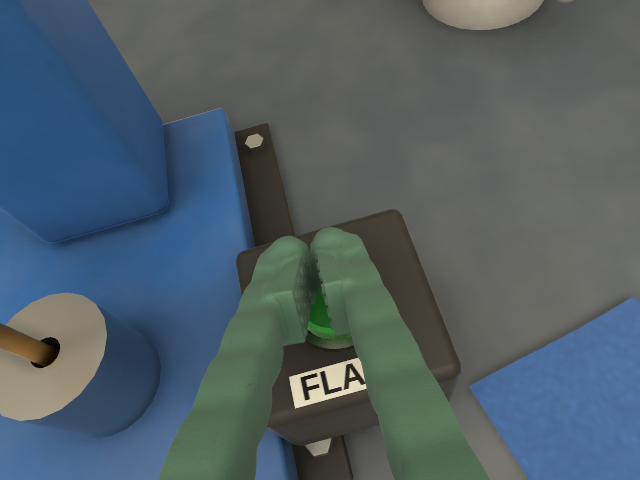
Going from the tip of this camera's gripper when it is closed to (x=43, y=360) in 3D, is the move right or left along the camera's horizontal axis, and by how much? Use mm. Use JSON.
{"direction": "left", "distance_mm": 109}

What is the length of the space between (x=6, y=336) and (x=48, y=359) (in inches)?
0.99

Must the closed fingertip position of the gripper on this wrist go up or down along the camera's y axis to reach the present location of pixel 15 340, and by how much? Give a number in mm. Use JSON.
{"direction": "down", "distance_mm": 28}

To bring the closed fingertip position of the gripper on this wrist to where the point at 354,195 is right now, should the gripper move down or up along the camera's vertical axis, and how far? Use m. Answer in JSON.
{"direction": "up", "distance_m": 0.038}

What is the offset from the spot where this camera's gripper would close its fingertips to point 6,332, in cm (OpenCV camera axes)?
(-11.2, 2.4, -0.2)

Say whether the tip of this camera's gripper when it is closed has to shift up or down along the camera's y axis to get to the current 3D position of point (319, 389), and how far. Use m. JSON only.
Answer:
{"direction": "down", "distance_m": 0.047}

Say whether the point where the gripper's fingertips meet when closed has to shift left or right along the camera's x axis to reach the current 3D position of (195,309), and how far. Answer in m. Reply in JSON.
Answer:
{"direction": "left", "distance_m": 0.063}

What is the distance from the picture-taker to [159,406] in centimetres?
22.6

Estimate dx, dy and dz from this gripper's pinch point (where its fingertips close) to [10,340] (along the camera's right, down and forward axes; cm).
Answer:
(-11.1, 2.7, 0.0)

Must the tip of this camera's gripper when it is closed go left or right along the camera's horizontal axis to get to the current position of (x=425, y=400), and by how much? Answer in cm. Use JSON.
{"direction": "right", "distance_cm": 2.1}

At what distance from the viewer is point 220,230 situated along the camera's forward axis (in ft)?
0.889

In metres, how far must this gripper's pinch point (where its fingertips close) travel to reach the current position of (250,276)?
0.045

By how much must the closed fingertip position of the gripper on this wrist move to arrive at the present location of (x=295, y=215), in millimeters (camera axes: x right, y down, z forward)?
(-14, -25, 131)

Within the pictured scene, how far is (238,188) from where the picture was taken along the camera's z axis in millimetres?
288

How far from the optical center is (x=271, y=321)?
0.416 ft

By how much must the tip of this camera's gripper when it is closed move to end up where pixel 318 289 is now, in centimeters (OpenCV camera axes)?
(0.2, 1.0, 1.2)

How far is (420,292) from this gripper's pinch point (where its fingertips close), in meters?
0.048

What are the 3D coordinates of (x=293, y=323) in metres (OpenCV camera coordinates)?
(-0.008, 0.025, 0.140)
